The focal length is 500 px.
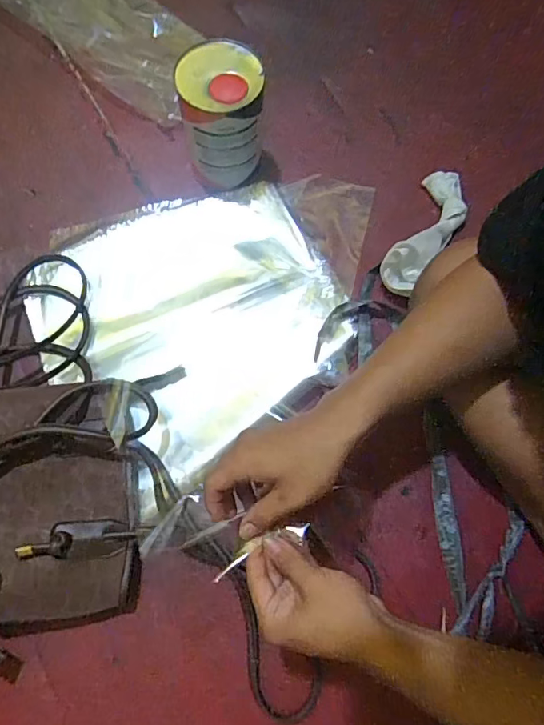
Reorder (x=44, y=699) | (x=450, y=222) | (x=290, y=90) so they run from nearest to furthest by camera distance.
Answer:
(x=44, y=699) < (x=450, y=222) < (x=290, y=90)

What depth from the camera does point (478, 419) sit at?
0.51 meters

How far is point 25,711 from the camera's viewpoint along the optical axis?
1.653ft

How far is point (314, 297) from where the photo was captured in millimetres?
626

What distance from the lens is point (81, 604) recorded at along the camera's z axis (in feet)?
1.64

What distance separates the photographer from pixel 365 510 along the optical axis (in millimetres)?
568

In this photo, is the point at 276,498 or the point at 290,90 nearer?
the point at 276,498

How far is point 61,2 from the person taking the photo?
2.521 ft

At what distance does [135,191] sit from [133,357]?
0.762ft

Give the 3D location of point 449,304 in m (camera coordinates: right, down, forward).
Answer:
(0.160, -0.053, 0.453)

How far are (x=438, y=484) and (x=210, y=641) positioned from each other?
0.997 feet

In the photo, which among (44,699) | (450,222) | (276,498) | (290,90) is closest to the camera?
(276,498)

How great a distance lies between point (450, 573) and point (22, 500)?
0.45 metres

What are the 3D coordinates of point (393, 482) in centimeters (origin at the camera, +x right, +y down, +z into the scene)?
(13.9, 13.8, 57.5)

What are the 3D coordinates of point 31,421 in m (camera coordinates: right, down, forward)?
(-0.244, 0.060, 0.508)

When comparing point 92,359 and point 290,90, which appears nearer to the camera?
point 92,359

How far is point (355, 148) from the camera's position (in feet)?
2.49

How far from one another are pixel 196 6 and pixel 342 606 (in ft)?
3.08

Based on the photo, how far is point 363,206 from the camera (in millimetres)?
675

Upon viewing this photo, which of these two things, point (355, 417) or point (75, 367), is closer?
point (355, 417)

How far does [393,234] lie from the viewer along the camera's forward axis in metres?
0.67

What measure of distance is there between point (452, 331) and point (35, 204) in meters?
0.57

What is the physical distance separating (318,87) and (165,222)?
1.029 feet
